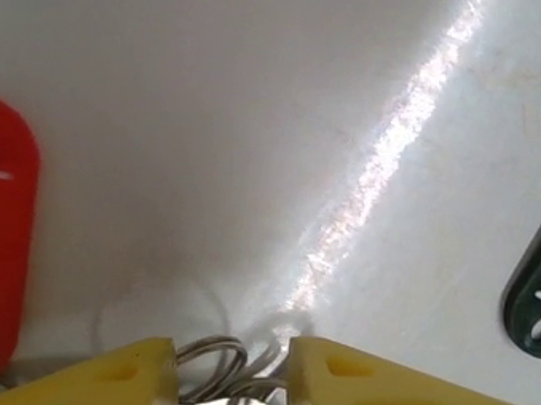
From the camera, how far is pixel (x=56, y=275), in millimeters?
About 102 millimeters.
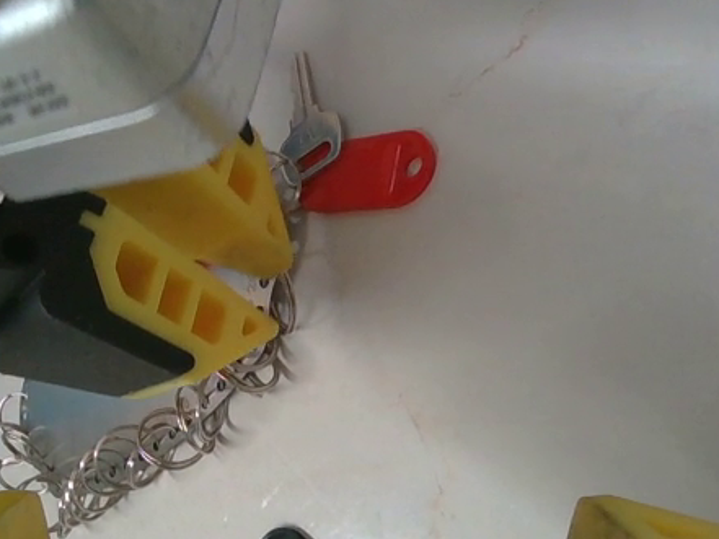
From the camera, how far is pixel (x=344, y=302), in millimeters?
About 182 millimeters.
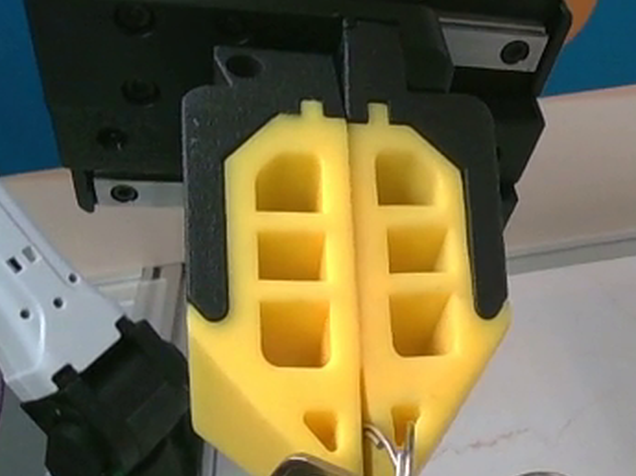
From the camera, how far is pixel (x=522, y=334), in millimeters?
About 603 millimeters.
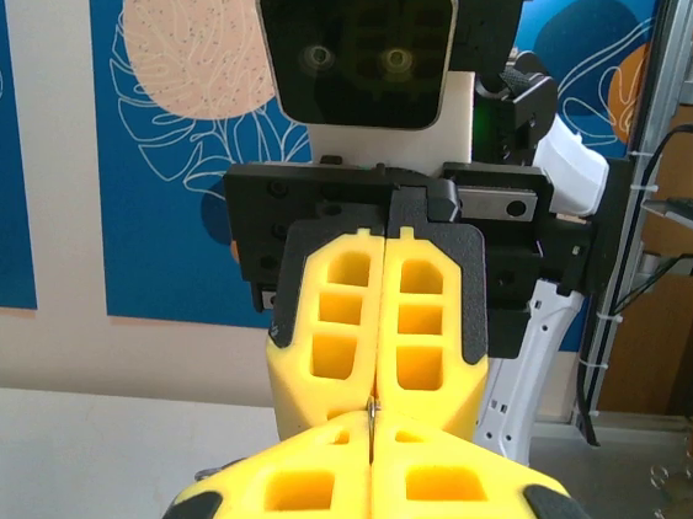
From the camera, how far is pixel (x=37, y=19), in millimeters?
About 672 millimeters.
